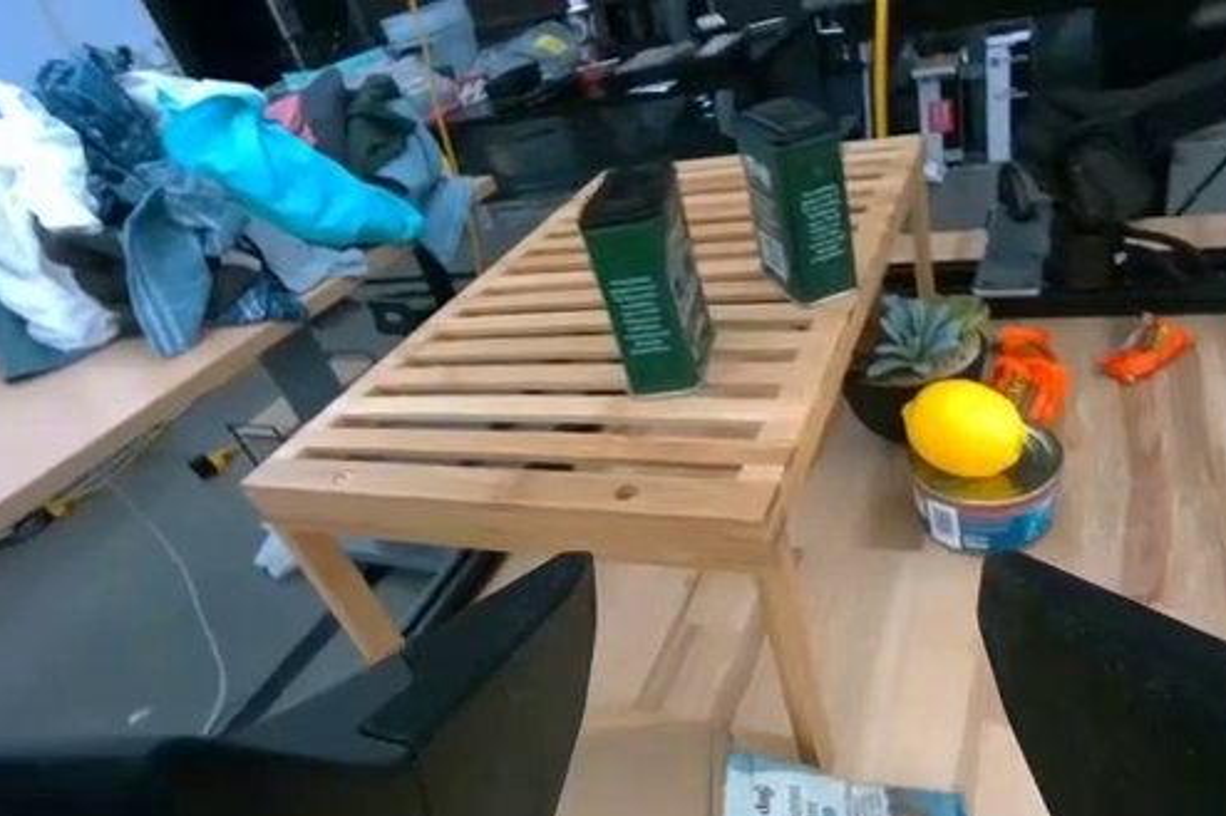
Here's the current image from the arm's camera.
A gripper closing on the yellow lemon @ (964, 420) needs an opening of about 2.5 inches.
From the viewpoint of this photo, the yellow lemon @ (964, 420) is 17.4 inches away.
